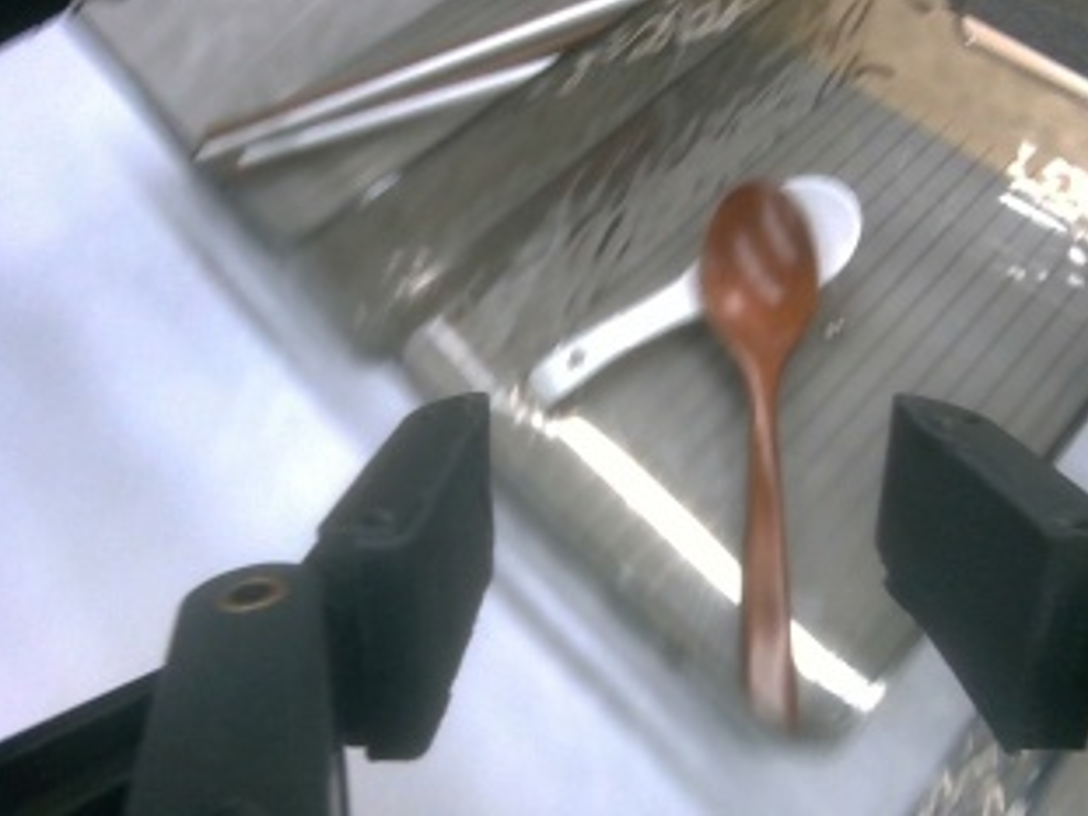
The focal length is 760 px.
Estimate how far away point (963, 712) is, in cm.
22.3
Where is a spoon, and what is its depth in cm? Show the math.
Position in the image: (760, 271)
Edges: (759, 183), (759, 716)
Size in the image = 716 - 183 = 533 px
True size ≈ 17.4 cm
Depth = focal length × true size / size in the image = 760 × 17.4 / 533 = 24.8 cm
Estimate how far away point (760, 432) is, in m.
0.24
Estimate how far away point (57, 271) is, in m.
0.31
